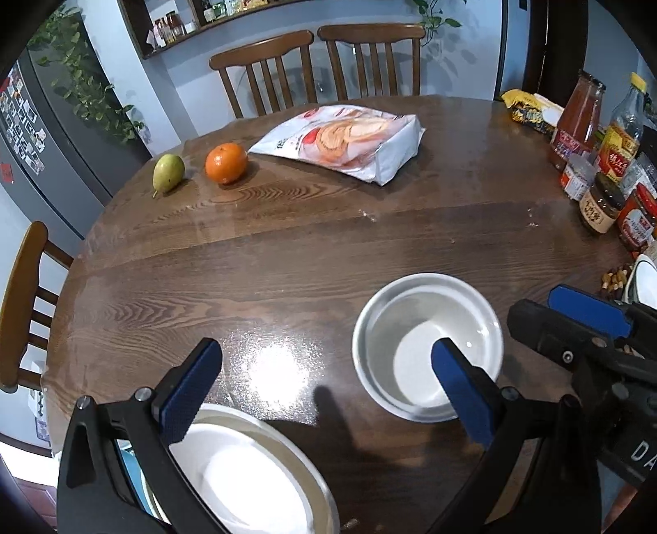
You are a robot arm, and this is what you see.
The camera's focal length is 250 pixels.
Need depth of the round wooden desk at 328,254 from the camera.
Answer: That's 0.237 metres.
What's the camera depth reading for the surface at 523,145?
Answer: About 0.298 metres from the camera.
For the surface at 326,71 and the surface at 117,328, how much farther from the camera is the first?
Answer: Approximately 0.710 metres.
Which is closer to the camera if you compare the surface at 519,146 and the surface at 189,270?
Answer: The closer one is the surface at 189,270.
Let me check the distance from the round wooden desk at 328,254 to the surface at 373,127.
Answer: Approximately 0.149 metres.
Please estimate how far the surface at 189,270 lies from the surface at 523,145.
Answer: It comes to 0.539 metres.
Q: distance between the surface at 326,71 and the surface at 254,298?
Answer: Roughly 1.208 metres in a straight line.
